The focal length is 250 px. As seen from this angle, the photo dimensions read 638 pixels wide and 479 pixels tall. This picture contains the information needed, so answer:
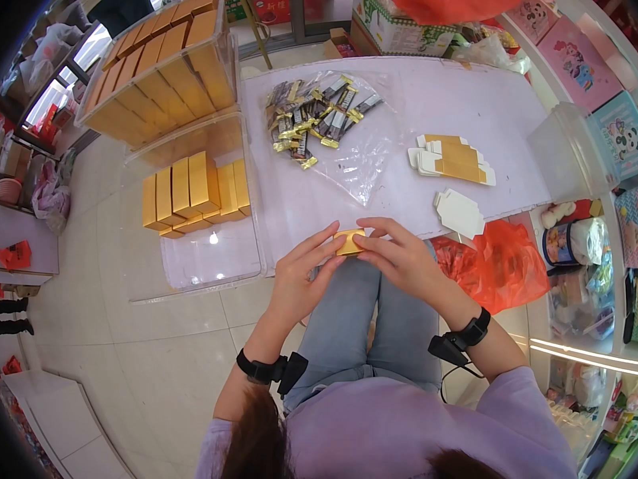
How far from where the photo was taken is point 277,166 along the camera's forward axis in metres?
0.46

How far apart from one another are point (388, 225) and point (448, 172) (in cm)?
24.4

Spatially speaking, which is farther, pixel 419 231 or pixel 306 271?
pixel 419 231

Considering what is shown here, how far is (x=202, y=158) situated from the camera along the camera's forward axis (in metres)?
0.36

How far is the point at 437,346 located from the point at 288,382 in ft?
0.75

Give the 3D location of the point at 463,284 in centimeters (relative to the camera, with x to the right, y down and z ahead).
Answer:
(52.9, 16.7, 77.8)

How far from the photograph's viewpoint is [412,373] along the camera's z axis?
1.436ft

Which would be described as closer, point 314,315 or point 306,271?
point 306,271

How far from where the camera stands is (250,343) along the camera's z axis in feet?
1.03

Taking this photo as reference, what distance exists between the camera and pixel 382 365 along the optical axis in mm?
487

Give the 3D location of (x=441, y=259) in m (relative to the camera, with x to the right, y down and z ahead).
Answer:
(0.439, 0.071, 0.802)

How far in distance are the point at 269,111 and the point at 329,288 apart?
379 mm

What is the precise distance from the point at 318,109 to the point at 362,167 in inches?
6.10

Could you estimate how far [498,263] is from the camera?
2.690 feet

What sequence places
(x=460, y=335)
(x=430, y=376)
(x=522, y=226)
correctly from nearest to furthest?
(x=460, y=335) → (x=430, y=376) → (x=522, y=226)

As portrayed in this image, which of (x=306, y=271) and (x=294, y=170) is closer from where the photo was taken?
(x=306, y=271)

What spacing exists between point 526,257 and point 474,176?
0.62 metres

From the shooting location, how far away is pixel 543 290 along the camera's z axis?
0.67 m

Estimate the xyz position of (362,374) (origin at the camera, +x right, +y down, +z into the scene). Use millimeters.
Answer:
(79, 260, 415)

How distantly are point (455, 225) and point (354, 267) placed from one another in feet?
0.72

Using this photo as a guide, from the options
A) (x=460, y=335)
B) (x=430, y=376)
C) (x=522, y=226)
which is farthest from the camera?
(x=522, y=226)

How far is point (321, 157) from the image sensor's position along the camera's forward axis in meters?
0.46

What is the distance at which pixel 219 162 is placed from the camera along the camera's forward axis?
0.42 m
